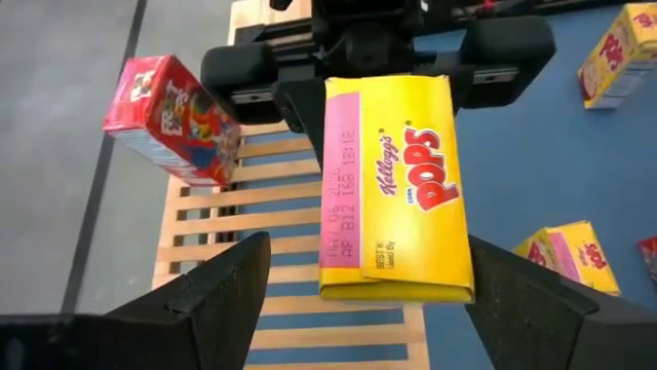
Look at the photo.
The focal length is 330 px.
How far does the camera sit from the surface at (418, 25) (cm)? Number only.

17.3

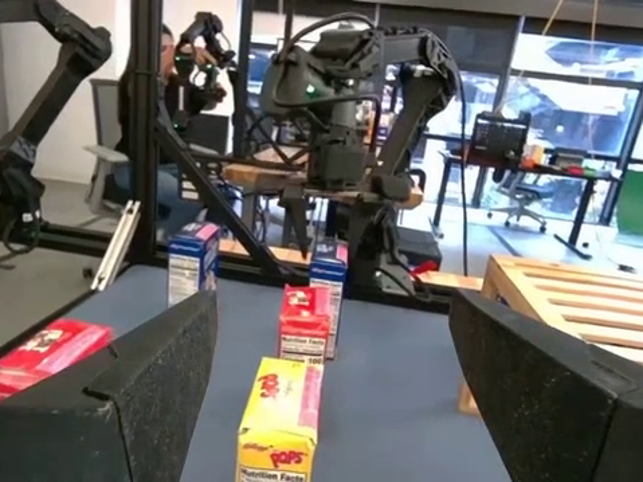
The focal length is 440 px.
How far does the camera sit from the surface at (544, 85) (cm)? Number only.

416.3

